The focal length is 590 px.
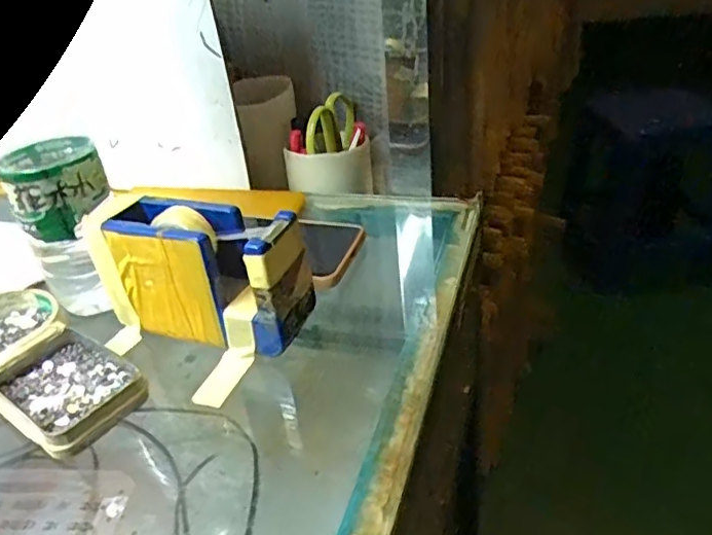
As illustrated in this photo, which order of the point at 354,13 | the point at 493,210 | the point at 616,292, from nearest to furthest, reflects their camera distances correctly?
1. the point at 354,13
2. the point at 493,210
3. the point at 616,292

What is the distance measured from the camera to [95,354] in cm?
36.6

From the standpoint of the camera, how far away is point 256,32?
1.917 ft

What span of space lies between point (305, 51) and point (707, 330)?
1043 mm

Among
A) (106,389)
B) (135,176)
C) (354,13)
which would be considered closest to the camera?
(106,389)

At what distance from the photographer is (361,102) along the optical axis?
1.816ft

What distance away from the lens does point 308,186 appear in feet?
1.791

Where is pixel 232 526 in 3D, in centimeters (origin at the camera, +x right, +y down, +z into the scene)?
(-9.3, 19.4, 44.6)

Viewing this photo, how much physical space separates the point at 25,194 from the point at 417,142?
0.957 ft

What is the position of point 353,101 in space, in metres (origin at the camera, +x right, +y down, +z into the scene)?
(-0.002, -0.156, 0.559)

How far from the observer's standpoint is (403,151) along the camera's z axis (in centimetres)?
50.7

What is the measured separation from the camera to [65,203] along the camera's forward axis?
0.367 meters

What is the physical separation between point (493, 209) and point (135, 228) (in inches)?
27.37

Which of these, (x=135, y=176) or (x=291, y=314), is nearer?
(x=291, y=314)

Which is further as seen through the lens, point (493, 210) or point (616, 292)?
point (616, 292)

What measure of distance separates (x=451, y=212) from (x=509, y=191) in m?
0.555

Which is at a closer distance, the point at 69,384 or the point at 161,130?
the point at 69,384

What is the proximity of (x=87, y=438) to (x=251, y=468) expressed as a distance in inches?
8.00

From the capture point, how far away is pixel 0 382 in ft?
1.112

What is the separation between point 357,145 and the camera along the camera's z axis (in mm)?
538

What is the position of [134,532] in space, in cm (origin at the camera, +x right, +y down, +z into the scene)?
(-16.9, 20.1, 44.9)

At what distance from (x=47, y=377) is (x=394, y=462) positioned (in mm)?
217

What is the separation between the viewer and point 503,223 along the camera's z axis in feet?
3.216
